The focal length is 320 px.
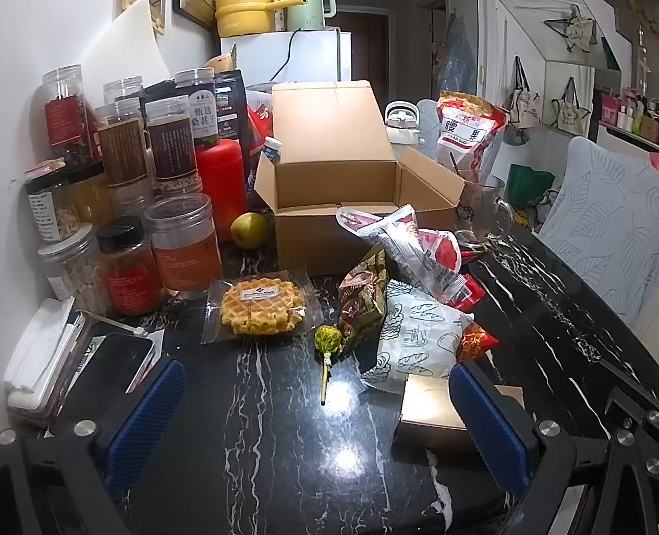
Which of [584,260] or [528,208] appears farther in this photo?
[528,208]

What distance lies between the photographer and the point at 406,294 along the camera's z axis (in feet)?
0.959

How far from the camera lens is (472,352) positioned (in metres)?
0.271

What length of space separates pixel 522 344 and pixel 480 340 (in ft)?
0.263

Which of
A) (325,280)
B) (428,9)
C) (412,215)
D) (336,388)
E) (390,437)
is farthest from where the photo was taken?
(428,9)

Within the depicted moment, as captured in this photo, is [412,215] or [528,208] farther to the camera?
[528,208]

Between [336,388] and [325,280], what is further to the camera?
[325,280]

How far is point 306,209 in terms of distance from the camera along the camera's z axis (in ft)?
1.941

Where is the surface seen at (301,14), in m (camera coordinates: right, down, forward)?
(-0.096, -0.981, 0.952)

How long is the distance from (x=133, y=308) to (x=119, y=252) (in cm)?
7.2

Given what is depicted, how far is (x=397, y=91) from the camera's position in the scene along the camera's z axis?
3.457 meters

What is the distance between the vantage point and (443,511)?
0.168 m

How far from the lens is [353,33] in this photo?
3.174 m

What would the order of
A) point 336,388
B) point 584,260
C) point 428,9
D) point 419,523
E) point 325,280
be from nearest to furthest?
point 419,523, point 336,388, point 325,280, point 584,260, point 428,9

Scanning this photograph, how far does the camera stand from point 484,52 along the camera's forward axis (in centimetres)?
161.7

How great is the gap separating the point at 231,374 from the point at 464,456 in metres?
0.216

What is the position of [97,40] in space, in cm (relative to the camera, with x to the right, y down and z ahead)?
(-37.2, -37.2, 31.6)

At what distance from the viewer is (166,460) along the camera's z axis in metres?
0.193

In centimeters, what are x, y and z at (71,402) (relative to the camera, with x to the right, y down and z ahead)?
(-24.7, 13.3, 21.4)

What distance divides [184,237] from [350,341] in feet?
0.686

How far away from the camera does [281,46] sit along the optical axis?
997 mm

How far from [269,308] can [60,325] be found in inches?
9.50

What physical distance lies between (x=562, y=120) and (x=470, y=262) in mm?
2488
